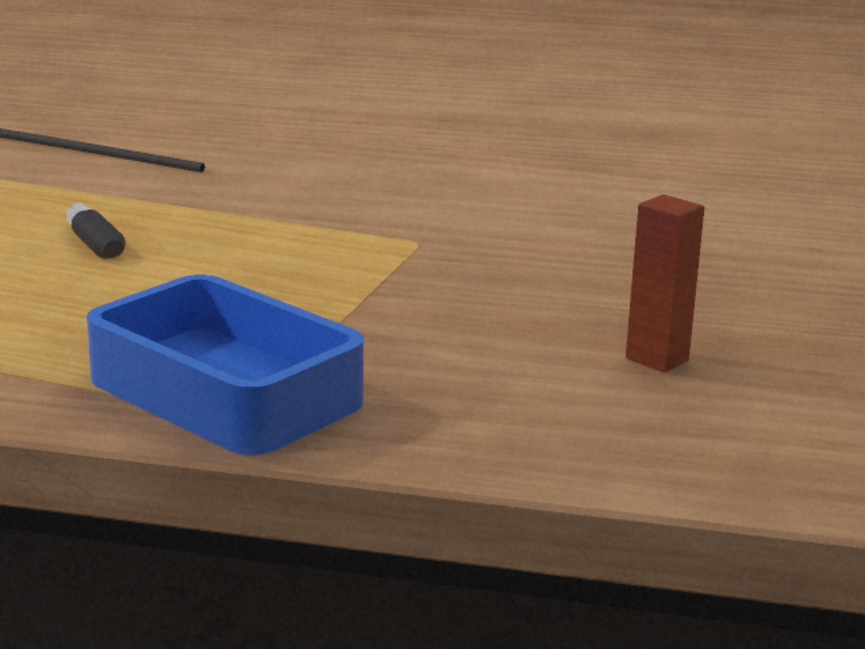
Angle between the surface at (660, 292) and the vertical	0 deg
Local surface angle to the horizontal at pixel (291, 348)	90 deg
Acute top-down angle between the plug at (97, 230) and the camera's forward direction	30 deg
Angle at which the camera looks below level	24 deg
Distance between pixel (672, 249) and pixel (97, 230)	286 mm
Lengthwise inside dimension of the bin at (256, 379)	92 mm
